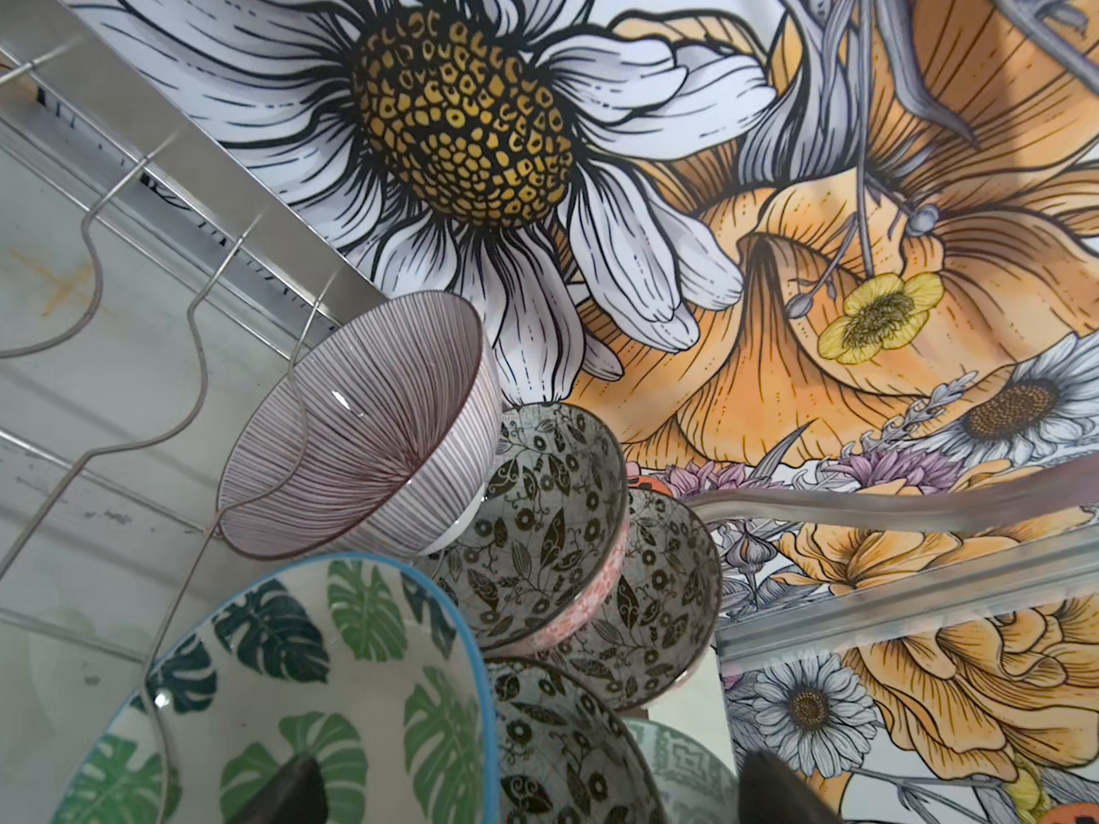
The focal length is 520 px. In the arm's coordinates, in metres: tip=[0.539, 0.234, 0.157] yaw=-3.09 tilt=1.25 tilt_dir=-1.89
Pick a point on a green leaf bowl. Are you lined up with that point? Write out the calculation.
Green leaf bowl: at (302, 700)
Spot straight below the gripper: (483, 788)
Gap right in the picture: about -0.002 m
Gap up in the picture: about 0.029 m
Picture right, in the arm's axes = (cos(yaw), sin(yaw)) = (cos(-3.09), sin(-3.09)) = (-0.999, -0.052)
Picture up, in the arm's axes = (-sin(yaw), cos(yaw)) = (0.052, -0.999)
Move = gap right * picture right + gap up * picture up = -0.002 * (-0.999, -0.052) + 0.029 * (0.052, -0.999) = (0.004, -0.029) m
Goal = tip + move = (0.539, 0.234) + (0.004, -0.029) = (0.543, 0.205) m
Distance to move = sqrt(0.004^2 + (-0.029)^2) = 0.029 m
Lined up (within 0.02 m)? 0.029 >= 0.02, so no
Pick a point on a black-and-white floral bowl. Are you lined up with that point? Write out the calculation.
Black-and-white floral bowl: at (576, 796)
Spot straight below the gripper: (483, 788)
Gap right in the picture: about 0.093 m
Gap up in the picture: about 0.010 m
Picture right, in the arm's axes = (cos(yaw), sin(yaw)) = (cos(-3.09), sin(-3.09)) = (-0.999, -0.052)
Picture up, in the arm's axes = (-sin(yaw), cos(yaw)) = (0.052, -0.999)
Move = gap right * picture right + gap up * picture up = 0.093 * (-0.999, -0.052) + 0.010 * (0.052, -0.999) = (-0.092, -0.015) m
Goal = tip + move = (0.539, 0.234) + (-0.092, -0.015) = (0.447, 0.219) m
Distance to move = sqrt((-0.092)^2 + (-0.015)^2) = 0.093 m
Lined up (within 0.02 m)? 0.093 >= 0.02, so no
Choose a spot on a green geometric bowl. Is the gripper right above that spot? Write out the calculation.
Green geometric bowl: at (696, 796)
Spot straight below the gripper: (483, 788)
Gap right in the picture: about 0.152 m
Gap up in the picture: about 0.013 m
Picture right, in the arm's axes = (cos(yaw), sin(yaw)) = (cos(-3.09), sin(-3.09)) = (-0.999, -0.052)
Picture up, in the arm's axes = (-sin(yaw), cos(yaw)) = (0.052, -0.999)
Move = gap right * picture right + gap up * picture up = 0.152 * (-0.999, -0.052) + 0.013 * (0.052, -0.999) = (-0.151, -0.021) m
Goal = tip + move = (0.539, 0.234) + (-0.151, -0.021) = (0.388, 0.213) m
Distance to move = sqrt((-0.151)^2 + (-0.021)^2) = 0.152 m
Lined up (within 0.02 m)? 0.152 >= 0.02, so no
